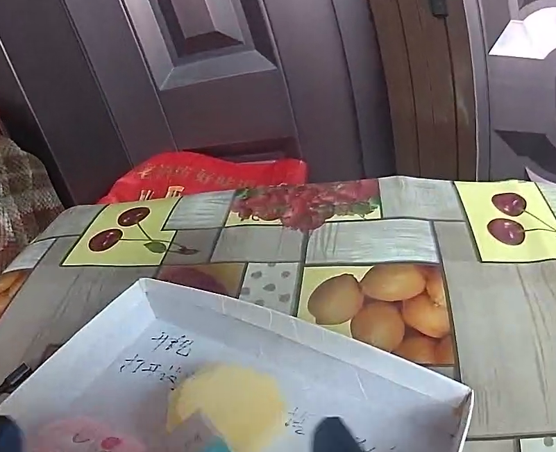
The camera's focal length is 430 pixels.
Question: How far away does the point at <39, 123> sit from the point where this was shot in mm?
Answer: As far as I can tell, the point at <39, 123> is 589 millimeters from the camera.

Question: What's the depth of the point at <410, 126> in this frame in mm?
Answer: The point at <410, 126> has a depth from the camera of 523 millimeters.

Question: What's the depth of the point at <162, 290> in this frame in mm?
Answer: Measured from the camera, the point at <162, 290> is 308 millimeters away.

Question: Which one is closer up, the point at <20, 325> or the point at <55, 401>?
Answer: Of the point at <20, 325> and the point at <55, 401>, the one in front from the camera's view is the point at <55, 401>.

